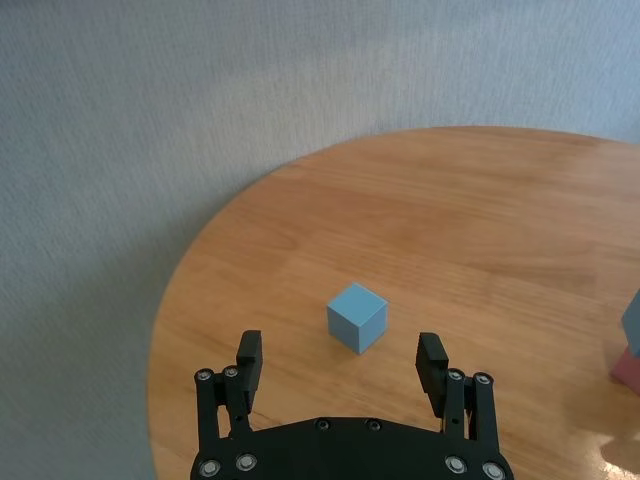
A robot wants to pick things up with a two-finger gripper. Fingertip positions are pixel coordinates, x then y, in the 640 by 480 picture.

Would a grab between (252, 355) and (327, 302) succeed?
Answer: No

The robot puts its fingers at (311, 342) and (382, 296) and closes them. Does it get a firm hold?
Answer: Yes

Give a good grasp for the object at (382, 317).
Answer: [[324, 315], [378, 351]]

